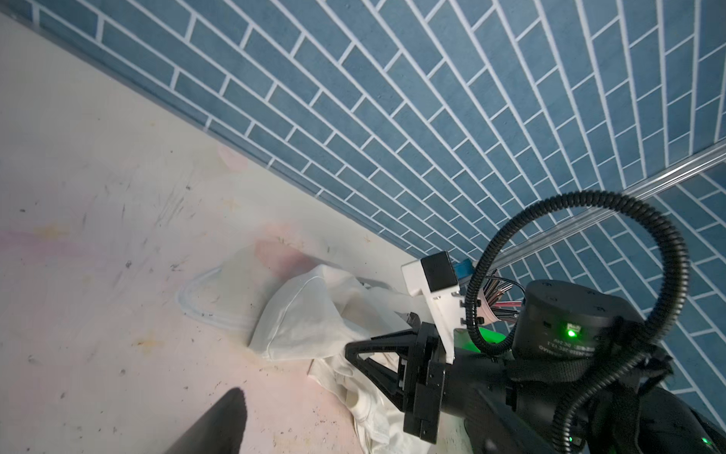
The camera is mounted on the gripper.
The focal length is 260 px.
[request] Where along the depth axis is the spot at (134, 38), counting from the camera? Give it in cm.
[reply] approx. 38 cm
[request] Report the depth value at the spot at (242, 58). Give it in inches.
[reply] approx. 16 in
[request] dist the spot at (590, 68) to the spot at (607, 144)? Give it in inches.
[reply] approx. 8 in
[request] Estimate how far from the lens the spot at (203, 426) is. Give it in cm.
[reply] approx. 7 cm
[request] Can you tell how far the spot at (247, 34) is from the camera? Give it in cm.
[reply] approx. 39 cm
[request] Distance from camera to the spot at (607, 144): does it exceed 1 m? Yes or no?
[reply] no
